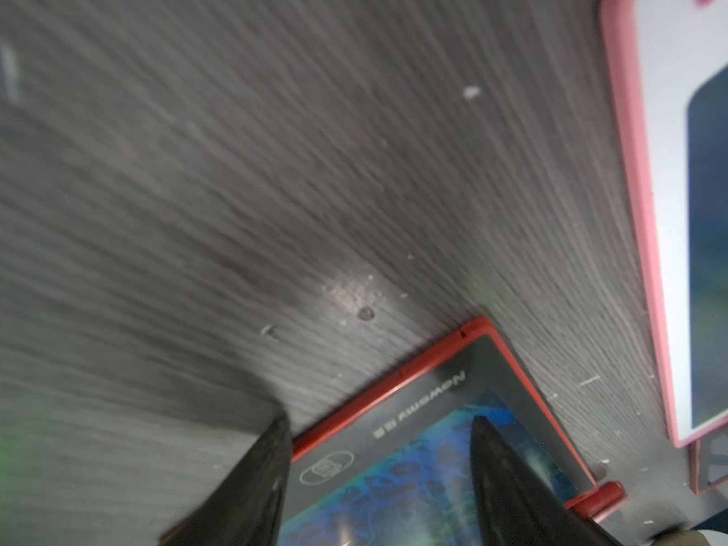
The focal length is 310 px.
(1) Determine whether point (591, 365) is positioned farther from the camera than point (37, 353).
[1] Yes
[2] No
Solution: [1] Yes
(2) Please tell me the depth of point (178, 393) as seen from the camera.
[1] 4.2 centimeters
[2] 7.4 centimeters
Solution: [2] 7.4 centimeters
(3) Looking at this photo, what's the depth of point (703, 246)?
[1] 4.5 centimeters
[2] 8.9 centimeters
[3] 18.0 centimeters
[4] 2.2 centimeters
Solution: [2] 8.9 centimeters
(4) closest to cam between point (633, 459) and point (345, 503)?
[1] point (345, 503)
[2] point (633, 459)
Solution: [1] point (345, 503)
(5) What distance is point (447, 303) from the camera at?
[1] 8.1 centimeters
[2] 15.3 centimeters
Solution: [1] 8.1 centimeters
